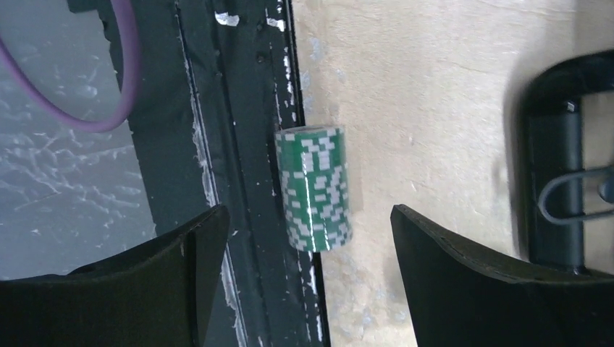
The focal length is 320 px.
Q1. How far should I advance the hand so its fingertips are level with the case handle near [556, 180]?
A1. 0.019 meters

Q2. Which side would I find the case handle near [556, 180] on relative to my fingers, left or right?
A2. Right

